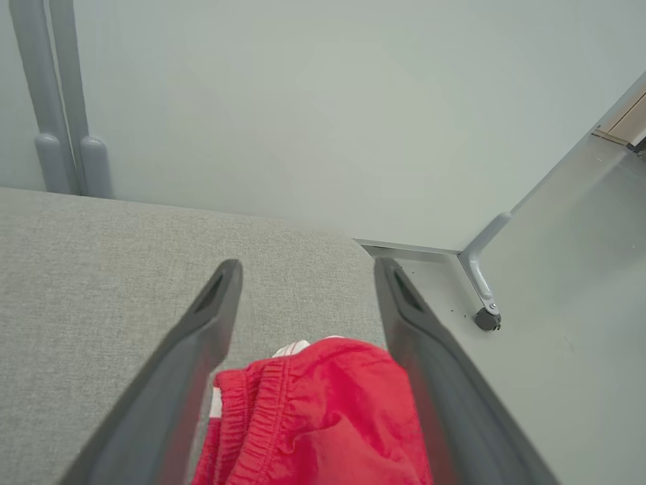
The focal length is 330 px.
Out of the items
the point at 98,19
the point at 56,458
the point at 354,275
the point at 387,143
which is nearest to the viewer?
the point at 56,458

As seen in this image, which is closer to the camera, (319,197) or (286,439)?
(286,439)

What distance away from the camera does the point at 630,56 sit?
56.9 centimetres

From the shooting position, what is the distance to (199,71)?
46.1 cm

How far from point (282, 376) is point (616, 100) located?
797 millimetres

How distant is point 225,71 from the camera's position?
468 mm

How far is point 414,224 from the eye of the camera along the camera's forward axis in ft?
2.586

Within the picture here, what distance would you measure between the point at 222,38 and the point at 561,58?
53.5cm

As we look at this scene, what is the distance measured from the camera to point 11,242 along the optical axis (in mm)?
209

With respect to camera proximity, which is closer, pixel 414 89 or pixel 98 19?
pixel 98 19

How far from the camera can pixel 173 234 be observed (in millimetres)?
270

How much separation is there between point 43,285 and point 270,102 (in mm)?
415

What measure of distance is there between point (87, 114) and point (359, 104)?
42.6 cm

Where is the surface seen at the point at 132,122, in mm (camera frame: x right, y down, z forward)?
(-298, -188, 493)

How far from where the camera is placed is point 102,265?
225mm

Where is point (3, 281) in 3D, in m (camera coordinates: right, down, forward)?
(-0.204, 0.025, 0.191)

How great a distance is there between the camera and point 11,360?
16.9cm
